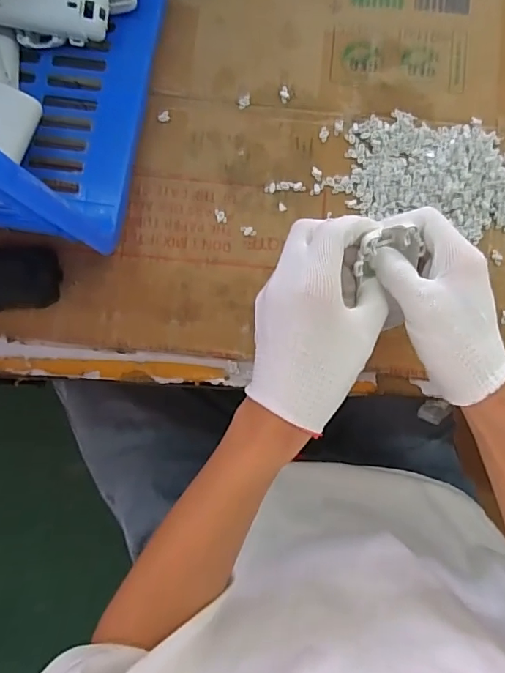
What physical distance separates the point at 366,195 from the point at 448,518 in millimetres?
320

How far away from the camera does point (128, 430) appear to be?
1.878 feet

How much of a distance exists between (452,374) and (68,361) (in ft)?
1.05

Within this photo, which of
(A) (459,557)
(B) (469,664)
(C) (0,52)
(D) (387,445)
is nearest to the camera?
(B) (469,664)

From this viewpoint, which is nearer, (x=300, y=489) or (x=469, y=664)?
(x=469, y=664)

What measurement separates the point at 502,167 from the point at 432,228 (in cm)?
15.9

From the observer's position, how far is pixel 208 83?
44.0 centimetres

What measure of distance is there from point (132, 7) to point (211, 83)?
0.09 m

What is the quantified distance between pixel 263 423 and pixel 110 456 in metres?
0.32

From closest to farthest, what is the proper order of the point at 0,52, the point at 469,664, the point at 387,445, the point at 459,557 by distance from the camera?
the point at 469,664 → the point at 0,52 → the point at 459,557 → the point at 387,445

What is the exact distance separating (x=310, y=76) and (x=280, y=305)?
0.855 ft

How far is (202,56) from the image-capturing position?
1.442 ft

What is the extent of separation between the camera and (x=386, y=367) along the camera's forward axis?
1.387 feet

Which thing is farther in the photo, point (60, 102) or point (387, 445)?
point (387, 445)

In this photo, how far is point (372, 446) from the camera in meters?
0.57

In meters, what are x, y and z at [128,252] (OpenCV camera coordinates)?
(-0.109, -0.077, 0.440)

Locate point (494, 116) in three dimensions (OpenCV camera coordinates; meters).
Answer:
(0.222, -0.202, 0.418)

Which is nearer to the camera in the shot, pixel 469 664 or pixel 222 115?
pixel 469 664

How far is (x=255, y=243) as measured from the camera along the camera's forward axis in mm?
436

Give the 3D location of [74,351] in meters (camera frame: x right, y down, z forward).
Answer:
(-0.155, 0.011, 0.448)

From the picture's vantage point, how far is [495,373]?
11.74 inches

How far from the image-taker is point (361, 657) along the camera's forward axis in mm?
315

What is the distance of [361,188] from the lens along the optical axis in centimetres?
42.5
